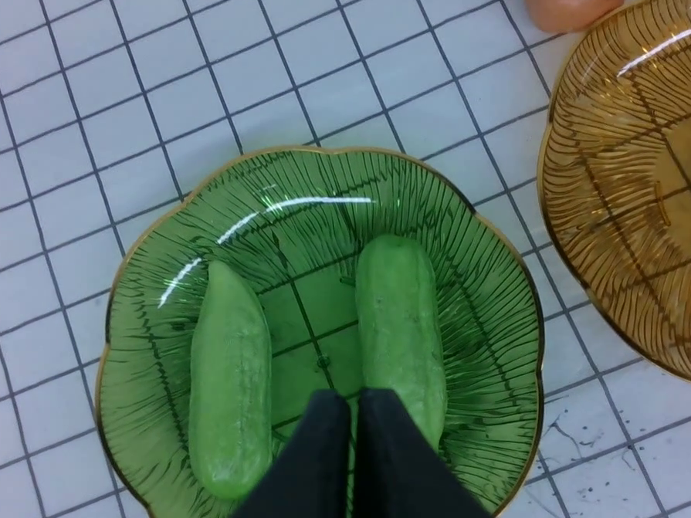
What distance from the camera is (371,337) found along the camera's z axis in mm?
374

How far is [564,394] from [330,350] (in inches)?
5.37

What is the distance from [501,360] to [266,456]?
141 millimetres

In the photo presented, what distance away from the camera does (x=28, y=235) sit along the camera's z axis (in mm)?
463

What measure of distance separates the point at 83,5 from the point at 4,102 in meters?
0.09

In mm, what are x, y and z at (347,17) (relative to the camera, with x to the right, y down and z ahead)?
(1, -161, 468)

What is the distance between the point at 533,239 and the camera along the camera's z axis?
0.42 m

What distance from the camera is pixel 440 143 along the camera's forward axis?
0.44 metres

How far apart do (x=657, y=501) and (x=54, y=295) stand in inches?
14.94

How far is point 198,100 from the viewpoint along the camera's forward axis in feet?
1.54

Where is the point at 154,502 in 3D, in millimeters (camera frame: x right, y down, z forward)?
(-105, 134, 380)

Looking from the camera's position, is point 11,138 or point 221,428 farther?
point 11,138

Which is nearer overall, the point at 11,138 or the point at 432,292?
the point at 432,292

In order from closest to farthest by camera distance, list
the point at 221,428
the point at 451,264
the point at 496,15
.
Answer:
the point at 221,428
the point at 451,264
the point at 496,15

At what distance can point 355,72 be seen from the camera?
0.46 m

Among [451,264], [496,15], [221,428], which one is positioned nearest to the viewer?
[221,428]

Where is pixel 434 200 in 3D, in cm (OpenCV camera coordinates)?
(5.1, -3.4, 40.0)

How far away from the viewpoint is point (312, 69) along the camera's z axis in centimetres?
46.3

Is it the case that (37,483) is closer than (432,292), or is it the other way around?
(432,292)

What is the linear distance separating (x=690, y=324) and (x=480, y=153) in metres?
0.15

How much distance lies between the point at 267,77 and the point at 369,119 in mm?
76

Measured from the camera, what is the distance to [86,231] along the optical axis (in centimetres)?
45.8

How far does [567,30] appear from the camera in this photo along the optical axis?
415mm
